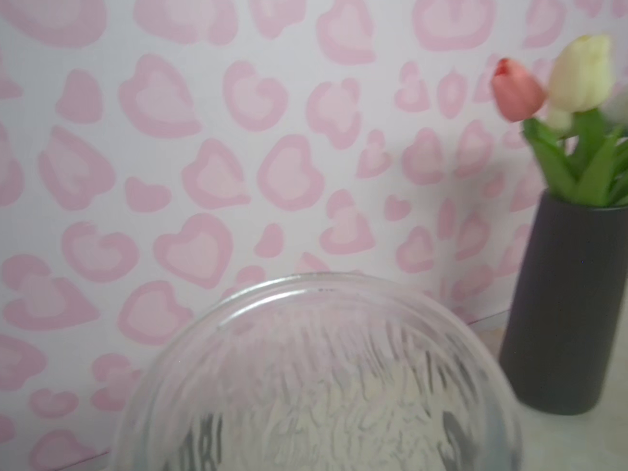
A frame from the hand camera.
(1) Please tell me the depth of the surface at <158, 259> as seen from the camera. (Unit: centimeters) Number only.
Solution: 32.5
(2) Measure the surface at <272, 53> to the surface at <557, 366>, straight line. (Unit: centimeters) Number only.
Solution: 39.0
(3) Check whether the distance from the camera to the surface at <407, 164> is below 20 cm.
Solution: no
(4) Estimate the camera's range to the surface at <470, 134>. (Unit: centimeters) Number only.
Solution: 38.6
(5) depth from camera for the surface at <596, 52>
(Unit: centimeters) Number only.
Solution: 20.0
(6) How far away does the surface at <34, 321> sit from the point where this was shot? (Unit: centimeters) Number only.
Solution: 31.0
(7) What's the camera depth reading for the surface at <557, 366>? (Unit: centimeters) Number only.
Solution: 30.1
